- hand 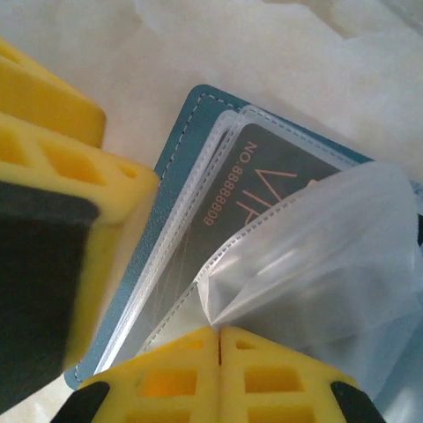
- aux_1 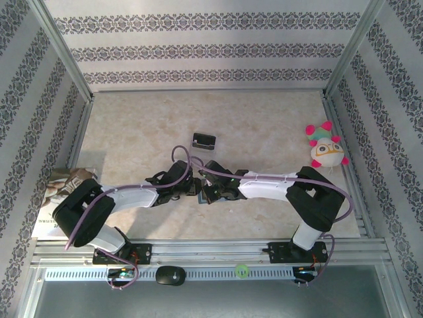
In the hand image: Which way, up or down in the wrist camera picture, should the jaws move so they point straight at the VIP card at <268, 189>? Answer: up
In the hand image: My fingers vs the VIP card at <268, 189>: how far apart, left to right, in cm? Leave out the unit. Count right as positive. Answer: +1.4
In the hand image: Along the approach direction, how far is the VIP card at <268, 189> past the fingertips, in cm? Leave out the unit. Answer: 1.8
